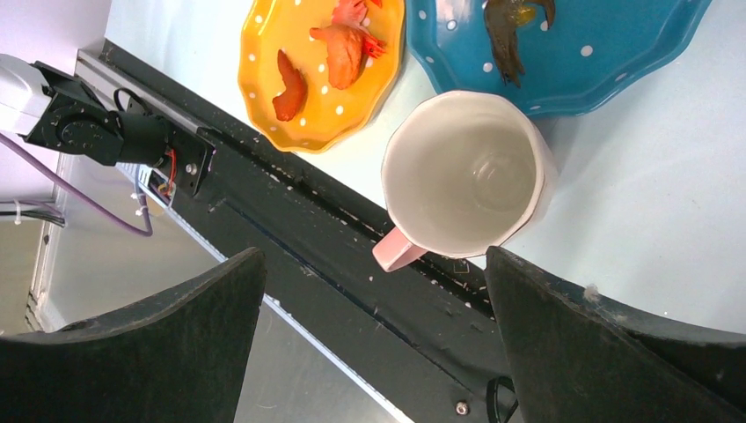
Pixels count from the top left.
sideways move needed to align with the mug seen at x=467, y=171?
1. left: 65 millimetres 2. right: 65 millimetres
2

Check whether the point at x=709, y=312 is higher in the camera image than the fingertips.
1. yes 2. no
2

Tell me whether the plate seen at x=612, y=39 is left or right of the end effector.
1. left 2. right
2

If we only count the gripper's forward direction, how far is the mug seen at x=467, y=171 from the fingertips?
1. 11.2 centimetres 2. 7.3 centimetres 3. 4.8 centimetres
1

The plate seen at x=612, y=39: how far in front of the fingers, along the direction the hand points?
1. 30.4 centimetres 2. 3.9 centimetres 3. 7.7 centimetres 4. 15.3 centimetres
4

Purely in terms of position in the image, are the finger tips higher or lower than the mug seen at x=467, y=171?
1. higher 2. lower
2

